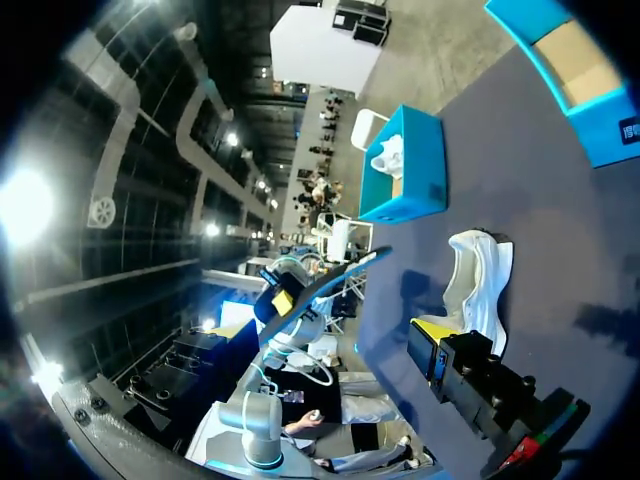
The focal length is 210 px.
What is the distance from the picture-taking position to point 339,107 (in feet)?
20.304

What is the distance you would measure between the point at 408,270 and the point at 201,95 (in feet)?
21.229

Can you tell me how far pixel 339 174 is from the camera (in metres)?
6.172

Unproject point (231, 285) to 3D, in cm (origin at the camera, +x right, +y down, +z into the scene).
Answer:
(-329.1, 127.0, 611.8)

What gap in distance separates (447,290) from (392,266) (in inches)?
18.69

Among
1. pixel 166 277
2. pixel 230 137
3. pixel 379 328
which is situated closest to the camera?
pixel 379 328

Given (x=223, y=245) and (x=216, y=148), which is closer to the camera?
(x=216, y=148)

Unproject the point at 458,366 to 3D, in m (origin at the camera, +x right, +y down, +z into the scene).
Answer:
(0.048, 0.047, 0.062)

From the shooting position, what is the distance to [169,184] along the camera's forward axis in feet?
12.912

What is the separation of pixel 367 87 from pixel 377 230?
531.5 centimetres

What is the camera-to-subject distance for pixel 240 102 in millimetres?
5696

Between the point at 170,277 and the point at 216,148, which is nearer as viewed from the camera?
the point at 170,277

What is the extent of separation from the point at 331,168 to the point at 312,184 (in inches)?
34.04

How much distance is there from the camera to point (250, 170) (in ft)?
22.974

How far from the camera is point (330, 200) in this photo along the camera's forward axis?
6.050 meters

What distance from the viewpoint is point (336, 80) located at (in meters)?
4.543

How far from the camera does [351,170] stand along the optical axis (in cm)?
515.8

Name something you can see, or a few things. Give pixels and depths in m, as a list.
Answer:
- shoe (482,268): 0.272 m
